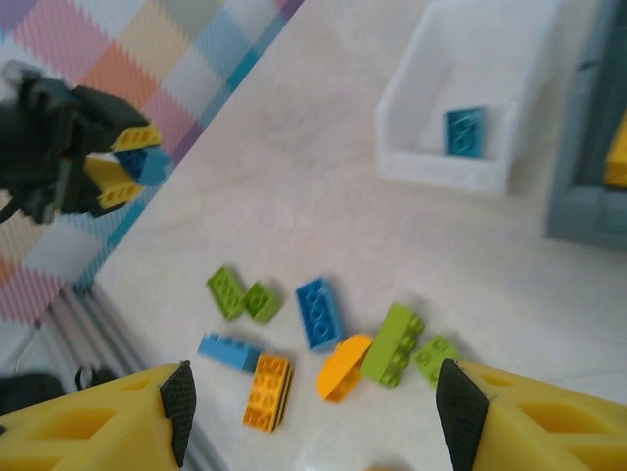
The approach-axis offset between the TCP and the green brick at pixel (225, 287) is 30.3 cm.
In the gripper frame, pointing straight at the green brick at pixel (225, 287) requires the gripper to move down.
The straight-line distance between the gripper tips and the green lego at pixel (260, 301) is 30.6 cm.
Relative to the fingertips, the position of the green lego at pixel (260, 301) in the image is higher.
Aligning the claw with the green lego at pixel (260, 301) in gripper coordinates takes 5.3 cm left and 16.0 cm down.
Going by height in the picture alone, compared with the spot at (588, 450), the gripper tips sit higher.
